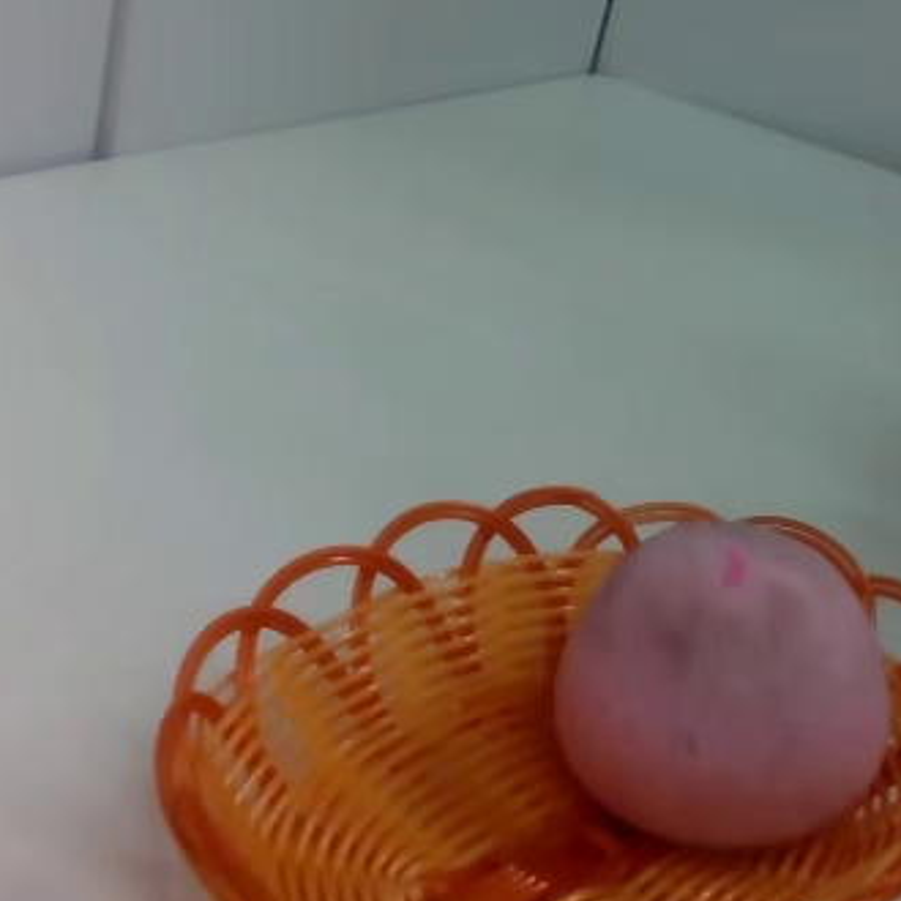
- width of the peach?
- 6.1 centimetres
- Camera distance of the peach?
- 29.3 centimetres
